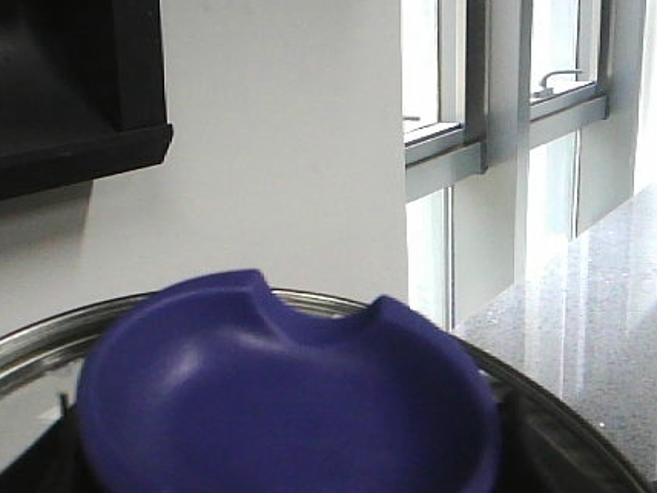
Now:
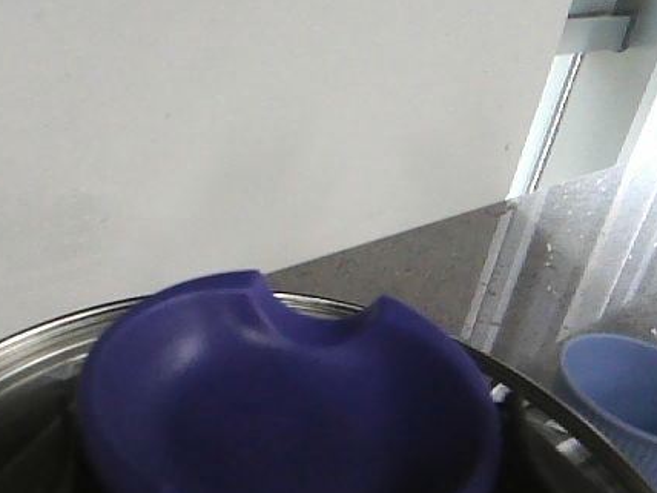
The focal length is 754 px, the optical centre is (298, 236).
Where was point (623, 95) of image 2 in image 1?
[499, 209]
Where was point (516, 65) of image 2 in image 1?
[374, 246]
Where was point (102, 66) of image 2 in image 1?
out of view
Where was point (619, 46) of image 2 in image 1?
[480, 169]
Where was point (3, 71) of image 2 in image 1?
out of view
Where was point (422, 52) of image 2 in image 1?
[283, 269]
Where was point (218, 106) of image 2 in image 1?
hidden
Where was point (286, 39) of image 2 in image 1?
hidden
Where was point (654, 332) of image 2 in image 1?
hidden
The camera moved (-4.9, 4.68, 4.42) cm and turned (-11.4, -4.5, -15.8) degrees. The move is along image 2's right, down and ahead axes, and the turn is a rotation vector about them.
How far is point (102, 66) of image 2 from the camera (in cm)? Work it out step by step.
Match in image 1: out of view, so can't triangulate
Depth ≈ 41.0 cm
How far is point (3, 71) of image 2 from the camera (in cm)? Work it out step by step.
Match in image 1: out of view, so can't triangulate
Depth ≈ 37.5 cm
